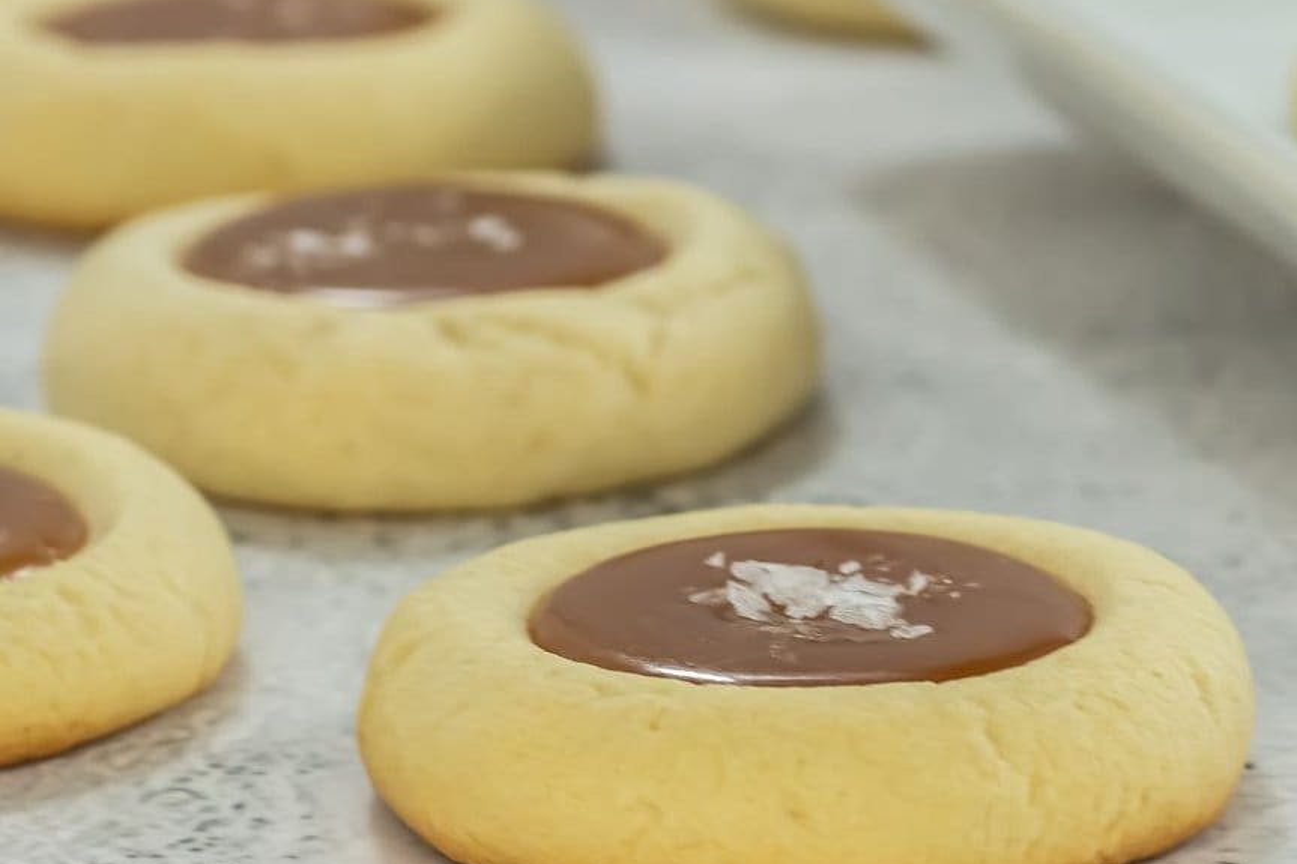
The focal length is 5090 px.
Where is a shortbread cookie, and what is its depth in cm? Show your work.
Position in the image: (809, 714)
Endpoints: (358, 729), (1251, 700)
Apparent size = √((1251 − 358)² + (729 − 700)²) = 893 px
Physical size ≈ 5.0 cm
Depth = focal length × physical size / apparent size = 5090 × 5.0 / 893 = 28.5 cm
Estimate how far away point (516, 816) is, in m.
0.282
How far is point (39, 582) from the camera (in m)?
0.302
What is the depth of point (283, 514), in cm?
34.0
